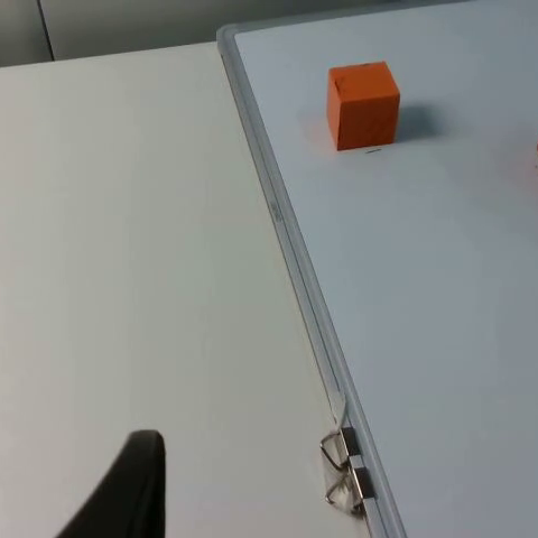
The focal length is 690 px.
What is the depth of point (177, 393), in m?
0.460
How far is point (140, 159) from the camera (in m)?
0.629
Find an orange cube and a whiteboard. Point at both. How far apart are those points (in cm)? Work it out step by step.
Orange cube: at (364, 95), depth ≈ 56.5 cm
Whiteboard: at (426, 230), depth ≈ 53.4 cm
Gap in the image plane ≈ 11.9 cm
Depth gap = 56.5 - 53.4 = 3.1 cm
Total distance = √(gap in the image plane² + depth gap²) = √(11.9² + 3.1²) = 12.3 cm
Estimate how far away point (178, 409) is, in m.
0.452
